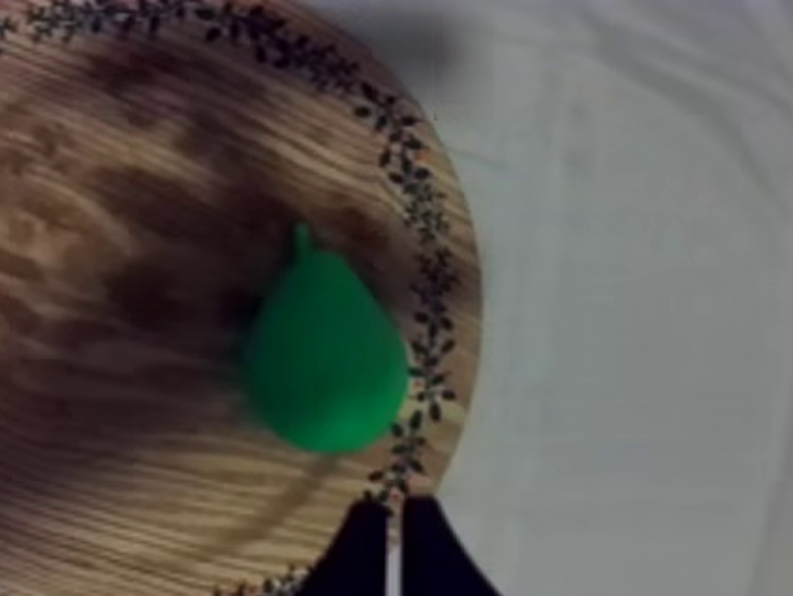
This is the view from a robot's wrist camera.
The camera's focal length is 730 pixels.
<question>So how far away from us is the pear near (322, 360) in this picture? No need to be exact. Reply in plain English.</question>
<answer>I'd estimate 26 centimetres.</answer>
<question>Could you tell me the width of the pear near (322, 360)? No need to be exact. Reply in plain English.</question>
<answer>Best guess: 6 centimetres.</answer>
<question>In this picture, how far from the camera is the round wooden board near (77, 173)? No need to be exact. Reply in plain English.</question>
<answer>Around 26 centimetres.</answer>
